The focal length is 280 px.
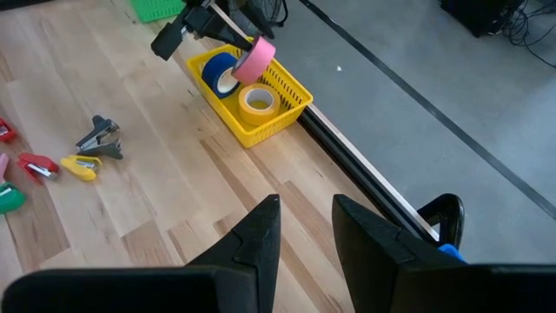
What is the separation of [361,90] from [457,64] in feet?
2.890

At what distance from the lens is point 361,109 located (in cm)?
167.1

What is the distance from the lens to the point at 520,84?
6.640 feet

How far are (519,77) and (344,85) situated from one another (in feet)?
4.636

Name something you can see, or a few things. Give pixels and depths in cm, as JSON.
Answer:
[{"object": "yellow tape roll", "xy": [257, 101], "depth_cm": 41.9}, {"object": "blue tape roll", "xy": [222, 73], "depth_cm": 38.8}]

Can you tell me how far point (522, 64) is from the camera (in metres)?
2.158

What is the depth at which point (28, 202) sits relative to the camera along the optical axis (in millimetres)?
315

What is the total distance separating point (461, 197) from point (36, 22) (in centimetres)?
171.2

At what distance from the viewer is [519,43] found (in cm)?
227.1

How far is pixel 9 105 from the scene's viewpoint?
0.375m

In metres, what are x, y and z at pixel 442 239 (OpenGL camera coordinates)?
(0.188, -0.097, -0.328)

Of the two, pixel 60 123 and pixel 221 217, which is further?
pixel 60 123

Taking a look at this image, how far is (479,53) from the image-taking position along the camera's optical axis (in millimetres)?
2158

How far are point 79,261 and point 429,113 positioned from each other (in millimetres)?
1867

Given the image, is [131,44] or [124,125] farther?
[131,44]

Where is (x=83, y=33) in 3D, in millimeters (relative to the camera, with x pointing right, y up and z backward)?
(-335, 207, -465)

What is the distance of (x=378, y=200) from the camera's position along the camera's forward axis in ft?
1.186

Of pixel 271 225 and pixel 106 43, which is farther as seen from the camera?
pixel 106 43
